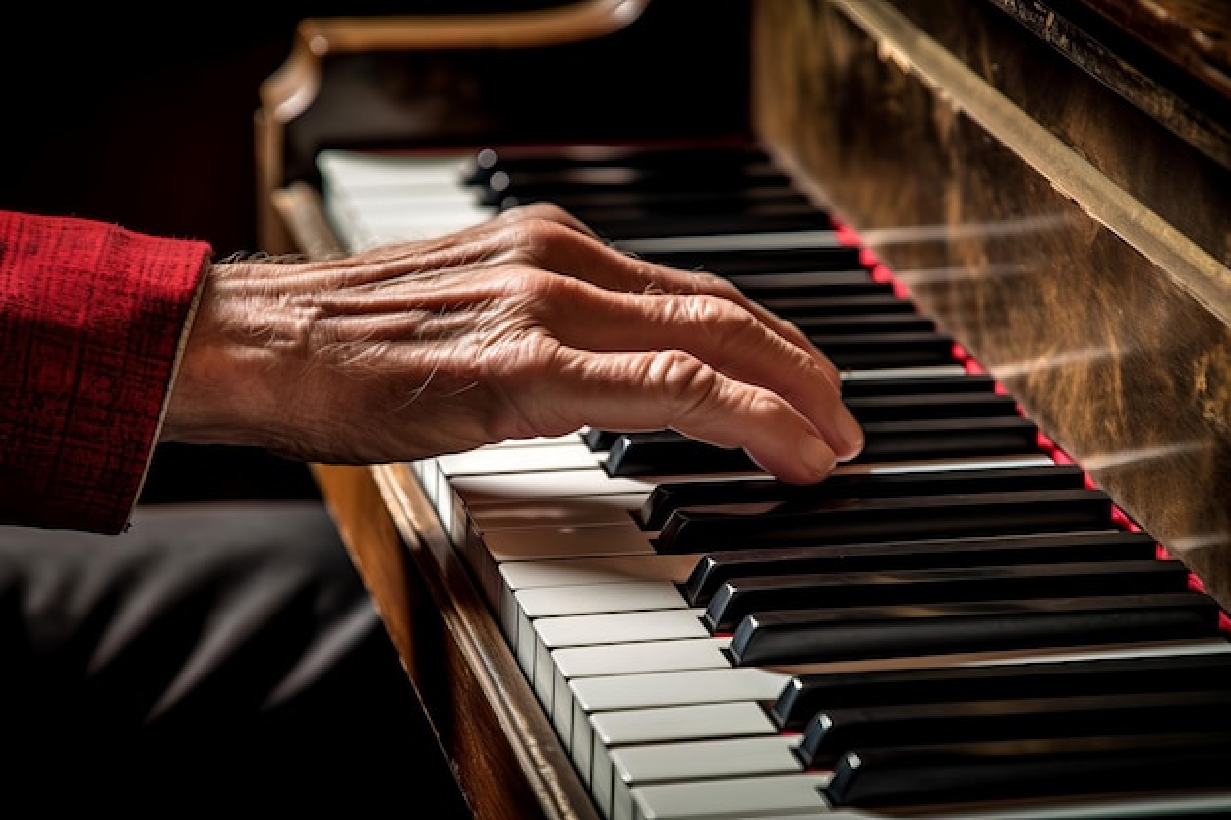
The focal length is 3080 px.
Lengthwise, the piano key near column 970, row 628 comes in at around 8.9 cm.
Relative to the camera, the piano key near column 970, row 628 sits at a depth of 56.7 cm.
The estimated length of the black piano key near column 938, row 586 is 9.1 cm.
